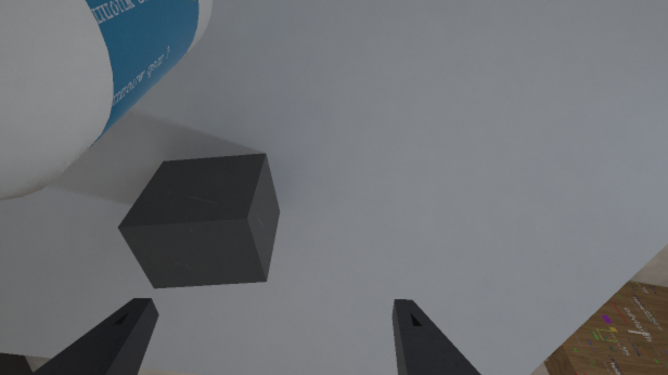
How far back from the bottle at (76, 73) is the block at (205, 222) along the optical axis?
a. 0.065 m
b. 0.044 m

a. 0.065 m

Checking: how far is point (297, 366) from my camera right now?
a. 0.252 m
b. 0.526 m

a. 0.252 m

Taking depth into account, what's the distance between the block at (205, 222) and the bottle at (76, 73)?
a. 0.071 m
b. 0.036 m

a. 0.071 m

Which is nearer in depth, point (129, 166) or point (425, 249)?
a. point (425, 249)
b. point (129, 166)

b. point (129, 166)

Is it the case that point (560, 38) lies farther from the camera than point (306, 344)?
a. No
b. Yes

a. No

Could you tell me how far apart point (306, 344) and point (560, 38) really are?
a. 0.394 m
b. 0.206 m

b. 0.206 m

Let me check the distance from point (590, 175) to point (425, 249).
a. 0.078 m
b. 0.019 m
c. 0.038 m
d. 0.158 m

a. 0.078 m

Could you tell me how far apart point (297, 366) and point (437, 230) really are?
a. 0.144 m
b. 0.095 m

a. 0.144 m

